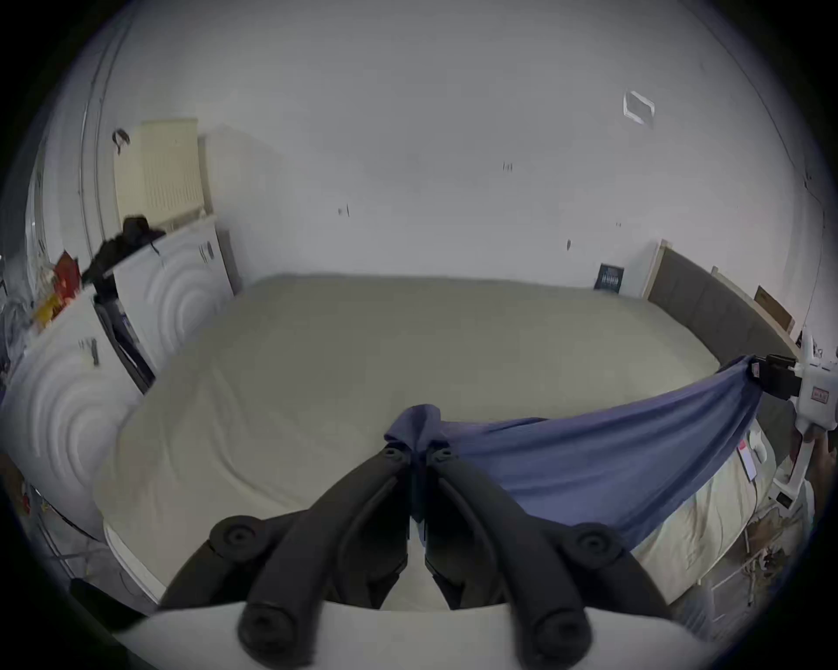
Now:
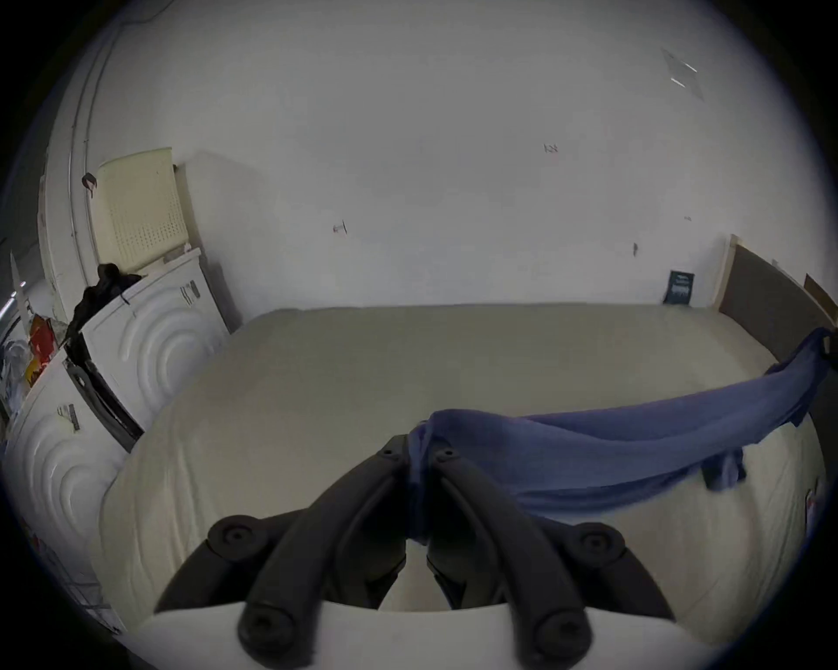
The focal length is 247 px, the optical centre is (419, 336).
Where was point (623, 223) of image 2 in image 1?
[557, 225]
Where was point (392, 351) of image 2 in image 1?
[382, 300]
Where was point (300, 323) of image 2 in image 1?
[304, 282]
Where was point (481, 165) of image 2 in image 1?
[454, 177]
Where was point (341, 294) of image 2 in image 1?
[337, 263]
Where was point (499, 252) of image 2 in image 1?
[460, 239]
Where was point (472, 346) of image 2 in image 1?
[437, 299]
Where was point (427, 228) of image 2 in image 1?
[409, 218]
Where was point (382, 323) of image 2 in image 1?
[372, 284]
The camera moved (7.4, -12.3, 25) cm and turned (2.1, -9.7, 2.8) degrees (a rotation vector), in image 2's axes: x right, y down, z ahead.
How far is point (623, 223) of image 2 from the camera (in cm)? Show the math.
Same point in image 1: (557, 225)
Lens distortion: too large to triangulate
Depth ≈ 55.0 cm
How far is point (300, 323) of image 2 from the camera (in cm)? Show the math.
Same point in image 1: (304, 282)
Lens distortion: too large to triangulate
Depth ≈ 75.3 cm
